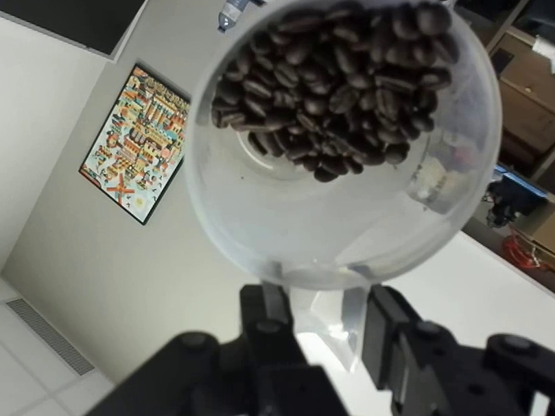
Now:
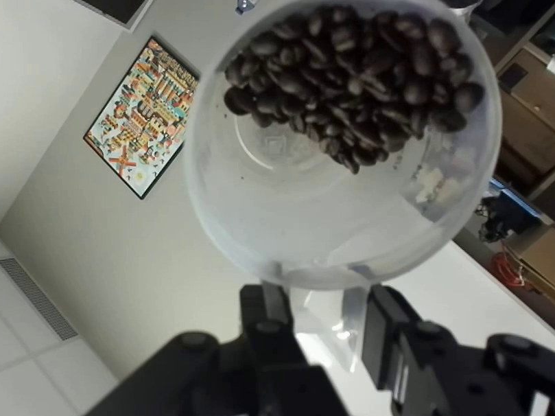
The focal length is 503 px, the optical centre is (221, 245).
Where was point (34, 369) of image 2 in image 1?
[55, 408]
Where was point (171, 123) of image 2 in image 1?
[165, 146]
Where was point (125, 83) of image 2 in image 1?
[114, 112]
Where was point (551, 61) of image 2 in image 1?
[536, 42]
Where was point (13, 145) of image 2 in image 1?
[10, 186]
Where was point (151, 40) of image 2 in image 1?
[135, 68]
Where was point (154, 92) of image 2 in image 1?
[144, 118]
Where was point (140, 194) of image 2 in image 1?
[141, 220]
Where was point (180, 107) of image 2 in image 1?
[172, 129]
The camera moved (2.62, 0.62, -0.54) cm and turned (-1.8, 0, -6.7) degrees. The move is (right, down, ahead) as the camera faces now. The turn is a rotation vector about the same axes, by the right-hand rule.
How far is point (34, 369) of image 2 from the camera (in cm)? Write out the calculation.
Same point in image 1: (55, 408)
Lens distortion: small
Corrected for the turn = (55, 408) rotated by (1.8, 0, 6.7) degrees = (40, 371)
Disparity in x = 40 − 34 = 6 px, too small to triangulate
Depth ≈ 245.3 cm
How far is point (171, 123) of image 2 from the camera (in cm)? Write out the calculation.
Same point in image 1: (165, 146)
Lens distortion: small
Corrected for the turn = (165, 146) rotated by (1.8, 0, 6.7) degrees = (178, 124)
Disparity in x = 178 − 171 = 7 px, too small to triangulate
Depth ≈ 238.9 cm
